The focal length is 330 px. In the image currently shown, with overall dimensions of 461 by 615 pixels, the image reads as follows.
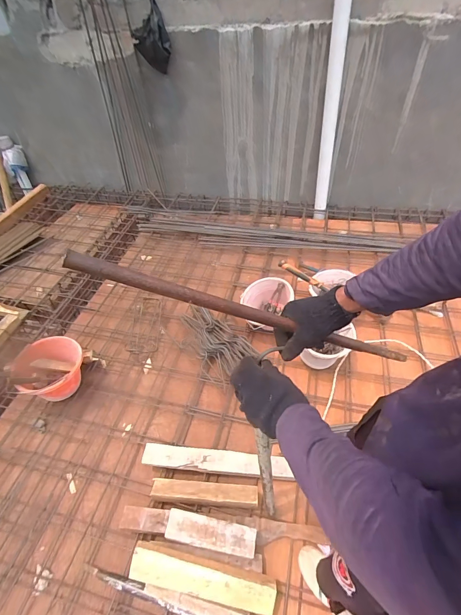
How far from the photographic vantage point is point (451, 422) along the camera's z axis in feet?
1.024

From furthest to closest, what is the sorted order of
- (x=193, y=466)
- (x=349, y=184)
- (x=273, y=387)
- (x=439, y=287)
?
(x=349, y=184), (x=193, y=466), (x=273, y=387), (x=439, y=287)

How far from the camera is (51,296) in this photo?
1.856 metres

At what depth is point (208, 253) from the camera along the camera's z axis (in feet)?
6.799

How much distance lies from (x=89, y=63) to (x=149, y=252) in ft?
4.455

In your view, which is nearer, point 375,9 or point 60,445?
point 60,445

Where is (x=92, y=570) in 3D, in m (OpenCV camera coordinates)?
(-0.411, 0.783, 0.970)

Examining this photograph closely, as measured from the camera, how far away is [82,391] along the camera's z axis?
1442 millimetres

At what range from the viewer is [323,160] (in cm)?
209.6

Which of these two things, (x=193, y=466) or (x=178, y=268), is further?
(x=178, y=268)

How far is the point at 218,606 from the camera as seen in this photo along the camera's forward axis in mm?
864

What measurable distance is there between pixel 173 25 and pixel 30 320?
1.833 m

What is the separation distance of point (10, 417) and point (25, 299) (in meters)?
0.762

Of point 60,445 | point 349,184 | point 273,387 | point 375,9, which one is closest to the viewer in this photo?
point 273,387

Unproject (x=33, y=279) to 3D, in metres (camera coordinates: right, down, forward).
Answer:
(-1.258, -0.178, 2.083)

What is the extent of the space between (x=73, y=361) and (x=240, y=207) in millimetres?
1579

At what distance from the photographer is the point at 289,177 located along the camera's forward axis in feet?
7.046

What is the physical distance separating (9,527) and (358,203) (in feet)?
8.098

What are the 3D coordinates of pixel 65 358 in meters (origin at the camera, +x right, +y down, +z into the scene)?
(-0.709, 0.217, 1.398)

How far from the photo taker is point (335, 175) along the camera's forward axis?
214.1 cm

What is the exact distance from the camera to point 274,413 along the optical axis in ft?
1.479

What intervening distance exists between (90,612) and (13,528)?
0.393 meters

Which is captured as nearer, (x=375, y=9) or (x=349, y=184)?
(x=375, y=9)
